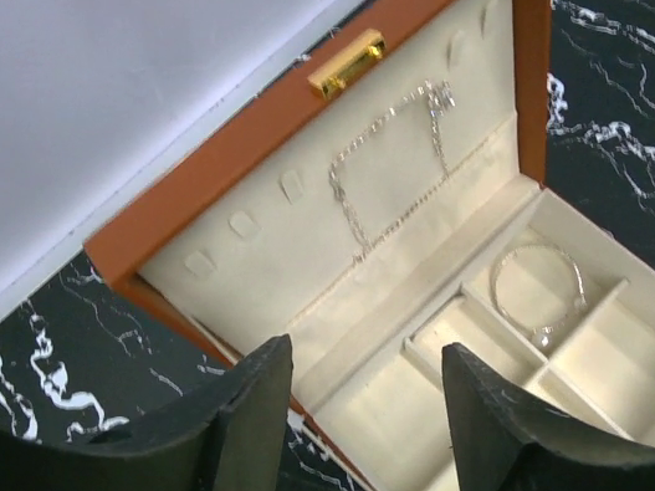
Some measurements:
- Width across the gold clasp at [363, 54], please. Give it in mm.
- 12 millimetres
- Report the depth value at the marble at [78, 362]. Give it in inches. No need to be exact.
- 15 inches
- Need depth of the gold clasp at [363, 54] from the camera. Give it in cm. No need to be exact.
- 18 centimetres
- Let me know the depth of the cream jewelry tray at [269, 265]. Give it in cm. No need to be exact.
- 23 centimetres
